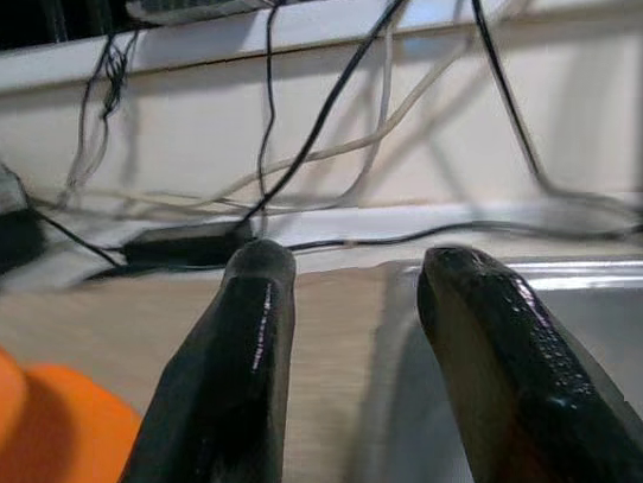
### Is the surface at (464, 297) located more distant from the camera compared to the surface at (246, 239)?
no

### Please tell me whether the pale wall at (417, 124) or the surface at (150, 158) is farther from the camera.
the surface at (150, 158)

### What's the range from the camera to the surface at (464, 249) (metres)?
0.096 m

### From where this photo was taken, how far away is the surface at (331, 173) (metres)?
0.494 m

